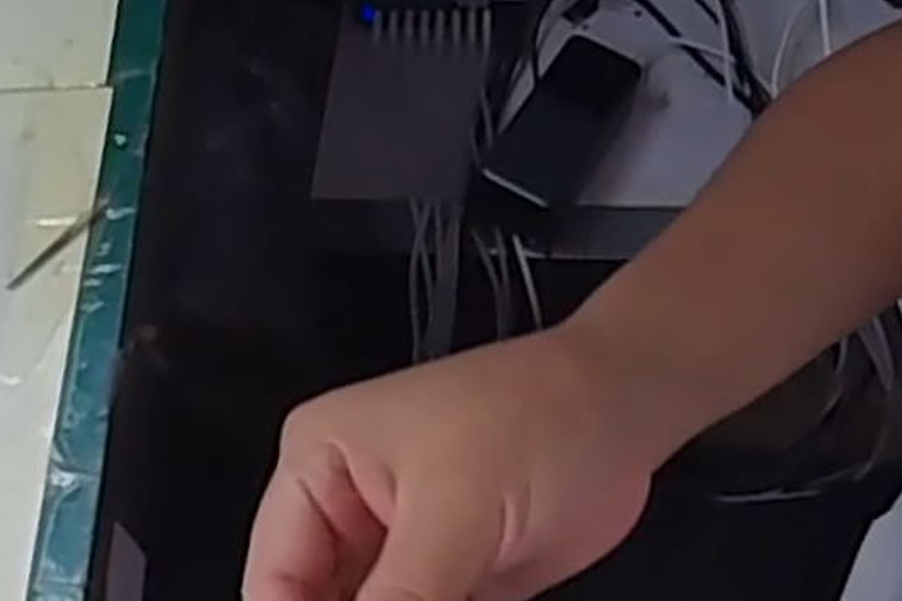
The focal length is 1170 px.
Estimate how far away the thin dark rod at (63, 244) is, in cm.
39.9
